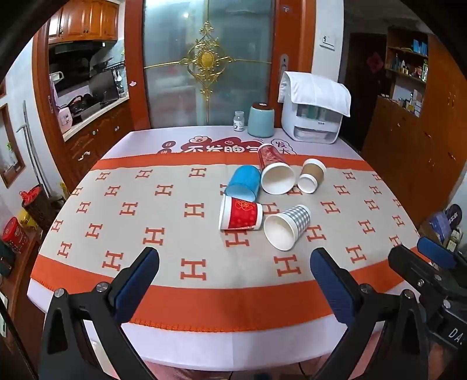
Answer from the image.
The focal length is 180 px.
<question>Out of the short red cup at (239,214) and the teal canister, which is the smaller object in actual size?</question>
<answer>the short red cup</answer>
<question>Suppose the teal canister doesn't move. Would the short red cup at (239,214) have to travel farther from the camera or closer to the camera to reach it?</question>
<answer>farther</answer>
<question>Answer farther or closer: relative to the camera, which way must the teal canister move to reach the blue cup at (244,185)?</question>
<answer>closer</answer>
<question>With respect to the picture, does the teal canister head down or up to reach the blue cup at (244,185)?</question>
<answer>down</answer>
<question>For the teal canister to reach the short red cup at (239,214), which vertical direction in the image does it need to move?</question>
<answer>down</answer>
